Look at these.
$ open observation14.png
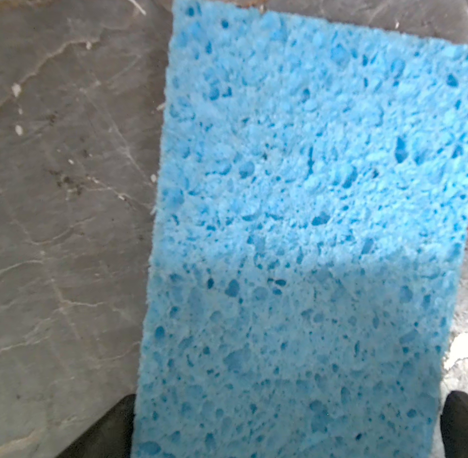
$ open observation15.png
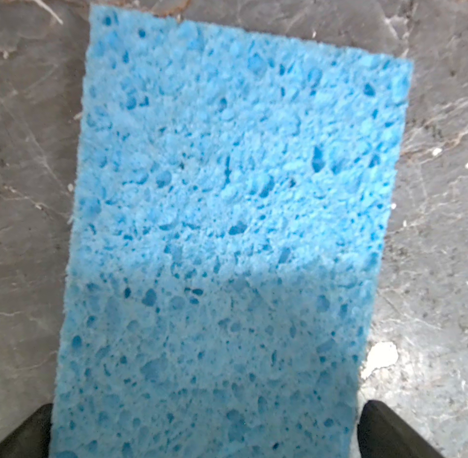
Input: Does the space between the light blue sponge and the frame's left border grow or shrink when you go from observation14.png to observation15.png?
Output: shrink
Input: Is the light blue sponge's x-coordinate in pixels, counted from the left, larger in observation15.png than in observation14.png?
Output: no
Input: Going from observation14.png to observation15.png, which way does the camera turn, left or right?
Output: right
